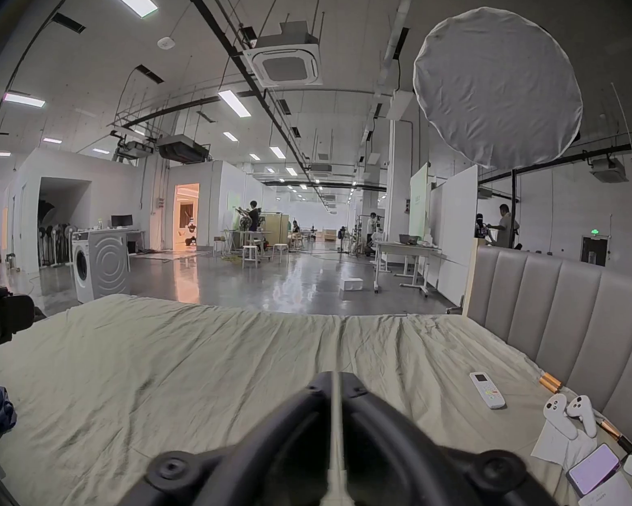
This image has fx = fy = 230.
distance camera the point at (504,439)
I need it in feet. Just the number.
Answer:
0.8
Tell me if the point at (389,222) is beyond 30 ft from the camera. Reply YES or NO.
Answer:
NO
Report the depth value at the point at (372,168). I need it in feet. Just the number.
Answer:
24.0
The point at (154,284) from the point at (203,327), distance? I need it in feet. Just the number.
Answer:
10.8
How far does the point at (397,175) sit from the point at (504,439)? I need it in feet. Just the number.
Answer:
20.1
Which one is less deep in the scene, the point at (203,327) or the point at (245,231)?
Answer:
point at (203,327)
Tell me how far into the scene the point at (397,175) sits, measured from the camera. I need it in feet. Just the number.
Answer:
18.4
How far into the scene is the point at (154,284), counting from the camera? I need it in feet. Just the number.
Answer:
10.4
